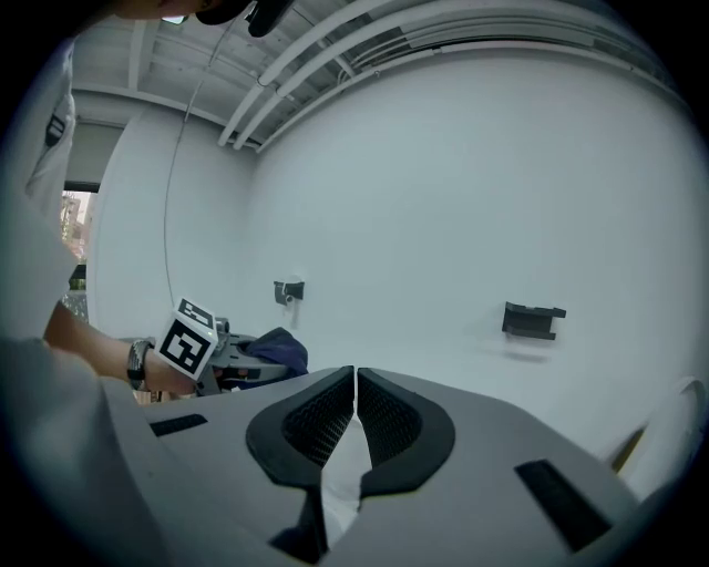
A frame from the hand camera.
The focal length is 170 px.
Prompt: Okay, how far behind pixel column 222, row 353 does pixel column 256, row 161 sit?
A: 2.305 metres
B: 0.793 metres
C: 0.465 metres
D: 1.352 metres
Response: D: 1.352 metres

Prompt: Pixel column 291, row 241: more than 0.5 metres from the lens or not?
A: No
B: Yes
Response: B: Yes

Prompt: Depth to pixel column 430, row 279, please.
A: 0.575 metres
B: 1.193 metres
Response: A: 0.575 metres

Prompt: I'd like to know the distance between pixel column 291, row 241 and pixel column 430, row 369.
A: 0.288 metres
B: 0.545 metres
C: 1.030 metres
Response: C: 1.030 metres

Prompt: distance camera pixel column 218, row 309
A: 0.443 metres
B: 1.368 metres
C: 0.778 metres
Response: B: 1.368 metres

